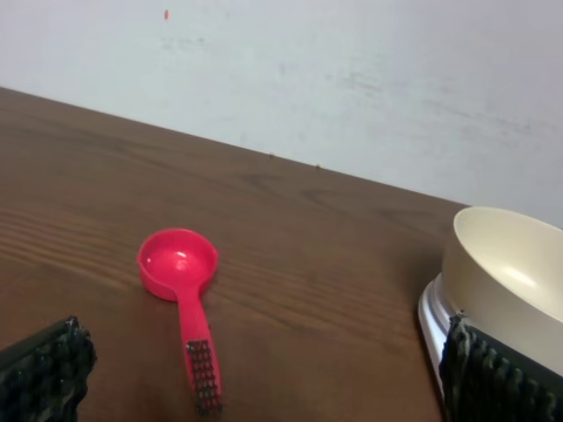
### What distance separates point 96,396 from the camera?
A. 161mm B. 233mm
B

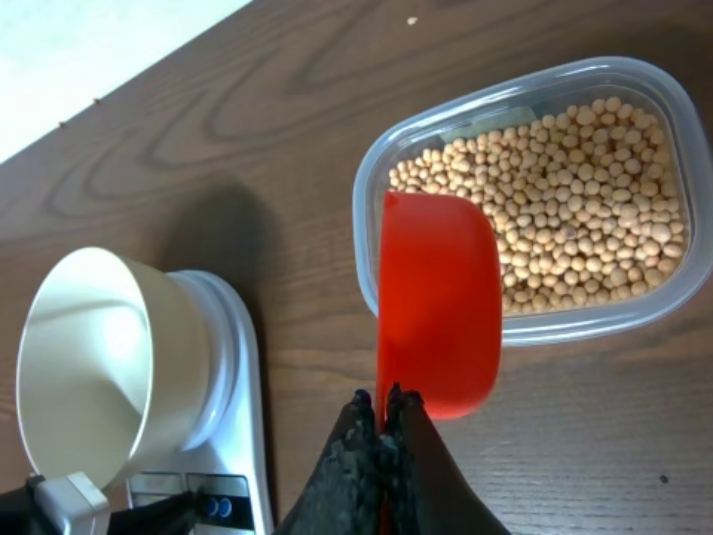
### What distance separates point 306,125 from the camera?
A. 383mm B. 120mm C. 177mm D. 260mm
A

